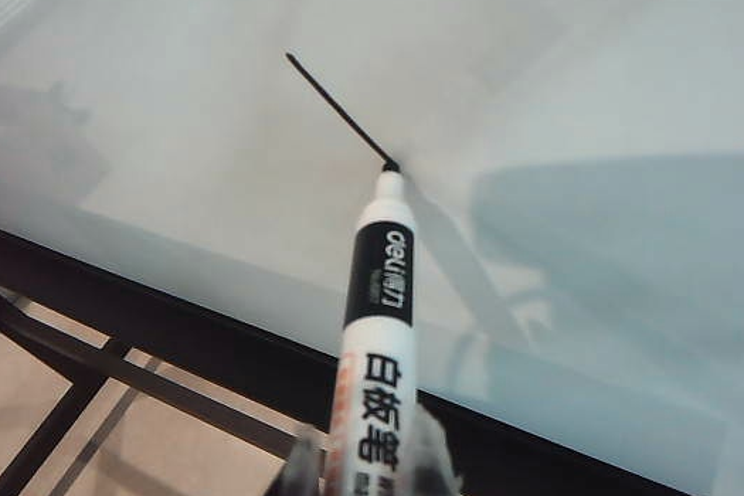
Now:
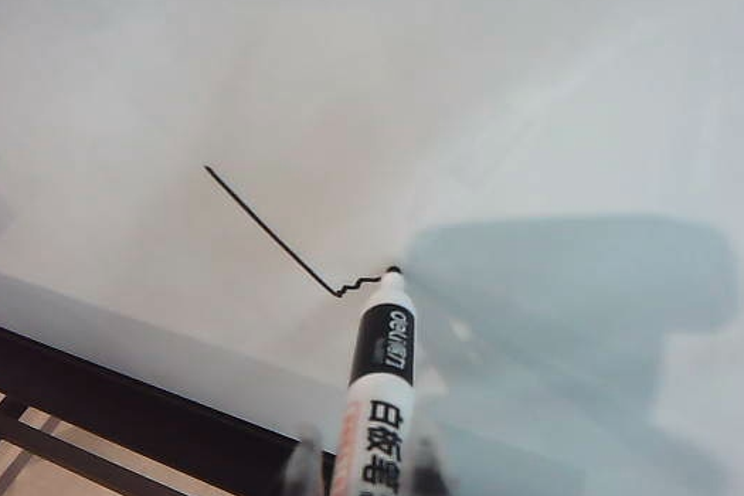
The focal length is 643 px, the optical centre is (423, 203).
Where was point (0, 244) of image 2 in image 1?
[96, 185]
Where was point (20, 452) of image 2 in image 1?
[127, 389]
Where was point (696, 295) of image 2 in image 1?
out of view
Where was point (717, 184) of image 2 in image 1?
out of view
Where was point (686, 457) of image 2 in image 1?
out of view
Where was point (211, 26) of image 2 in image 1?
out of view
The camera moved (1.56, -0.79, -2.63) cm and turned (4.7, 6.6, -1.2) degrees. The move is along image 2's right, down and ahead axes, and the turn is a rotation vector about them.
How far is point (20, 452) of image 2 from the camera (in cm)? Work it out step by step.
Match in image 1: (127, 389)
Lens distortion: small
Without the rotation = (127, 389) rotated by (-4.7, -6.6, 1.2) degrees = (17, 454)
Disparity in x = 17 - 20 = -3 px, too small to triangulate
Depth by eye ≈ 127.8 cm
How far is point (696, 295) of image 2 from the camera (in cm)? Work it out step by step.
Match in image 1: out of view, so can't triangulate
Depth by eye ≈ 14.9 cm
